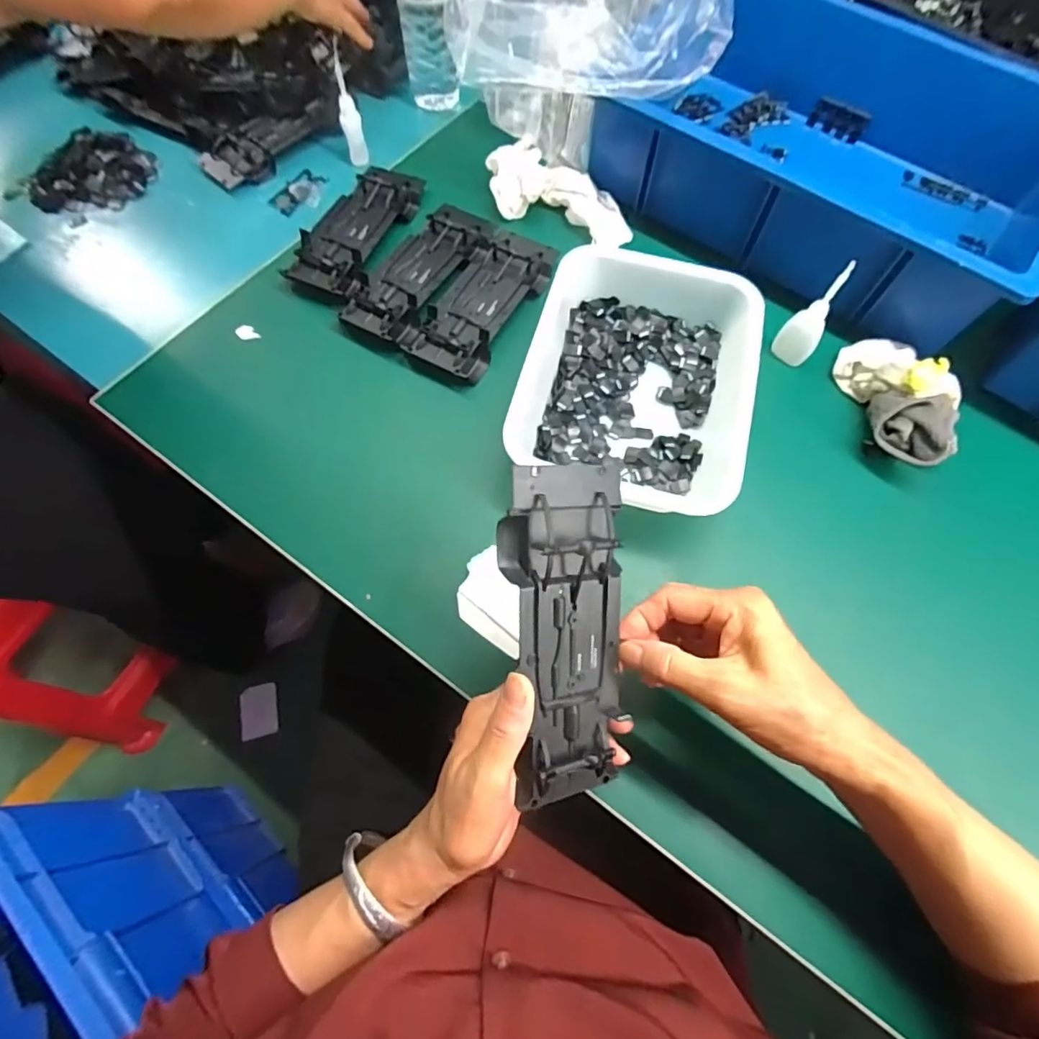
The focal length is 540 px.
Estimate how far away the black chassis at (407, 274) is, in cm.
55.0
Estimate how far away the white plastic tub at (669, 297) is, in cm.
48.3
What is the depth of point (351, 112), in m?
0.594
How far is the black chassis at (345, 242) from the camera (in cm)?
57.4
